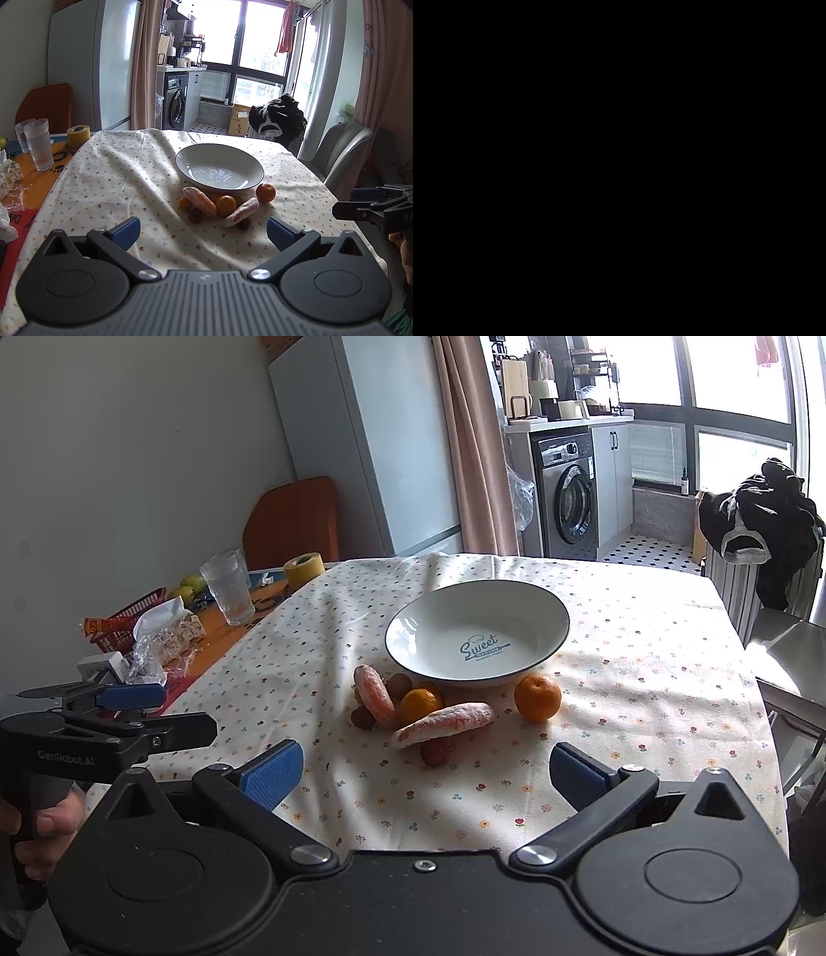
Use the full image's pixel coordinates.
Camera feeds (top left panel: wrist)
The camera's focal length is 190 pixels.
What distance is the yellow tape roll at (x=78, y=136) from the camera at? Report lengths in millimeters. It's 489 millimeters away.
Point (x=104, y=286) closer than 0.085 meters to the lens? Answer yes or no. Yes
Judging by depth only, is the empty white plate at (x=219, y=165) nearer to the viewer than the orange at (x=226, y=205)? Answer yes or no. No
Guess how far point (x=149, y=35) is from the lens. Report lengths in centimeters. About 104.8 centimeters.
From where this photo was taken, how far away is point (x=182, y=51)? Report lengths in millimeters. Point (x=182, y=51) sits about 2539 millimeters away.
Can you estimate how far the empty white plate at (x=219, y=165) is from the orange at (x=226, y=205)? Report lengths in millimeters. About 175 millimeters.
